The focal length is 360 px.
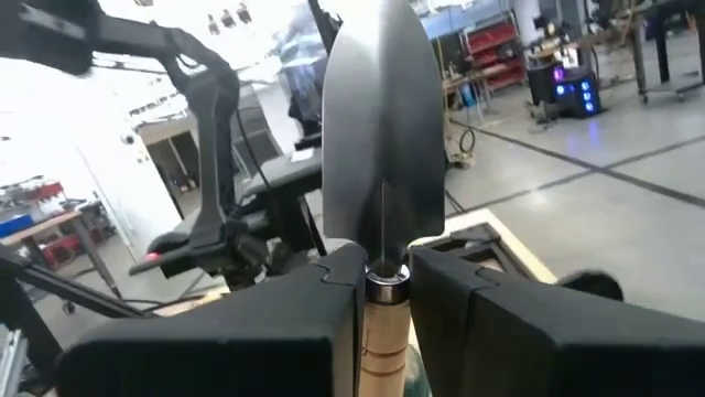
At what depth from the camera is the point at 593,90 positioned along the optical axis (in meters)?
3.968

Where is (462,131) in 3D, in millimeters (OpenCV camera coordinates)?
(1549, -963, 5047)

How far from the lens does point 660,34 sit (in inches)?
147.70

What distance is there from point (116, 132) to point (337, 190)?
4.804 metres

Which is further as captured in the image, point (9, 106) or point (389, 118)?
point (9, 106)

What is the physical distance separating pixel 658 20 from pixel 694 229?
3.188m

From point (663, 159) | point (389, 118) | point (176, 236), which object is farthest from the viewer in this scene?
point (663, 159)

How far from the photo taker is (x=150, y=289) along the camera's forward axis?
3.445 m

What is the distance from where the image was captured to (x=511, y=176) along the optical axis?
3.195 metres

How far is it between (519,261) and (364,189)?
0.403 m

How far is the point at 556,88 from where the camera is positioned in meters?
4.313

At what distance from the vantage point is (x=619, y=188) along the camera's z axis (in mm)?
2384

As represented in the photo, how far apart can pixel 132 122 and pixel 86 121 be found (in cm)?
47.0

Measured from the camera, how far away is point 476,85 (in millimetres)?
5196

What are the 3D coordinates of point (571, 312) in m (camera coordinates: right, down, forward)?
(0.028, 0.014, 0.045)

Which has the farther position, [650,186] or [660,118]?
[660,118]

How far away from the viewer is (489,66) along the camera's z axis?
4958mm

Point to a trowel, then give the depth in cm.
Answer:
(382, 165), 10.0 cm
